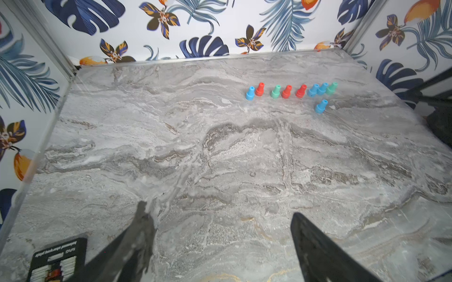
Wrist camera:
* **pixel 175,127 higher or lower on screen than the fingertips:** higher
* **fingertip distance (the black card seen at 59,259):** 13.2 inches
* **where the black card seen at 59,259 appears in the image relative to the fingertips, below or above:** below
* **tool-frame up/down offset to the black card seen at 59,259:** down by 7.7 inches
